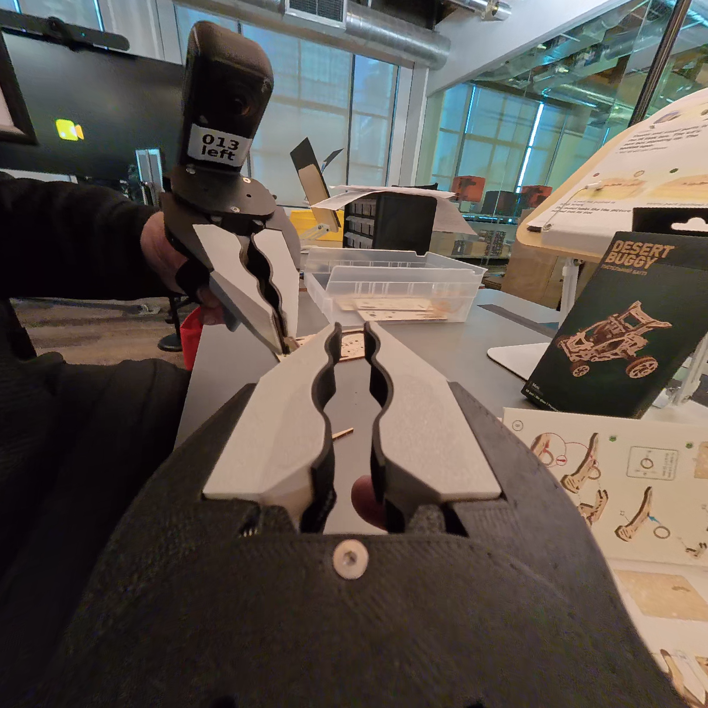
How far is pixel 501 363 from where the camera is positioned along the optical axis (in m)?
0.41

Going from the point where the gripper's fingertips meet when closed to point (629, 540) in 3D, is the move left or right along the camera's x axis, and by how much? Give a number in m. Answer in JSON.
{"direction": "right", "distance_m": 0.164}

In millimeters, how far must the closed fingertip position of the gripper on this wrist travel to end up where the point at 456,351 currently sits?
330

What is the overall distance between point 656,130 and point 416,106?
544.0 centimetres

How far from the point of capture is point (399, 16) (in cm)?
386.7

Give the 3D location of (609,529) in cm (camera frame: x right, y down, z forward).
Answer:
(15.2, 10.4, 17.7)

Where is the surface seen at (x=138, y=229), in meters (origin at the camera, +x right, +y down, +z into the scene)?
(-0.188, -0.109, 0.259)

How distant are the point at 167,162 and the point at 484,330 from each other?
3.65 m

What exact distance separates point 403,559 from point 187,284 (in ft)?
0.72

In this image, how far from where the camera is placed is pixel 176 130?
9.328ft

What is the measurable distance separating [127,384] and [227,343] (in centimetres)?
12.8

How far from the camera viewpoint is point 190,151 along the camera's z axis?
0.21 meters

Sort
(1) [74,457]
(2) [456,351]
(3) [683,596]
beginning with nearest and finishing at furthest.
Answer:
1. (3) [683,596]
2. (1) [74,457]
3. (2) [456,351]

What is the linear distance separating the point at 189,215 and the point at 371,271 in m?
0.30

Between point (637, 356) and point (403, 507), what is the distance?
285mm

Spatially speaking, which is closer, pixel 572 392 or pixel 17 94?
pixel 572 392

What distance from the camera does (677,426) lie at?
0.17 m

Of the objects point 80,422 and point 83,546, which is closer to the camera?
point 83,546

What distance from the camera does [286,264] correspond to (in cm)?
21.3

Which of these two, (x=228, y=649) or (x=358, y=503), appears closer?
(x=228, y=649)

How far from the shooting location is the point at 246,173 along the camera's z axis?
440.1 cm

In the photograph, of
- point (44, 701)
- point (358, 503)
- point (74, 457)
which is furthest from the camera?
point (74, 457)

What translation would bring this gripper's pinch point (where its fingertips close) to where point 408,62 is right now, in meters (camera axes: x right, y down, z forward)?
(0.789, -4.238, 4.187)

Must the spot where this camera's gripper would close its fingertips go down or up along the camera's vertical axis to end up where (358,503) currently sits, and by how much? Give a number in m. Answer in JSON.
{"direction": "down", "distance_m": 0.080}

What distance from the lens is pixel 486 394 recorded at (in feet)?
1.13

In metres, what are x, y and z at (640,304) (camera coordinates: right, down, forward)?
(0.242, -0.042, 0.251)

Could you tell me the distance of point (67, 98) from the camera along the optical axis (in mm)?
2512
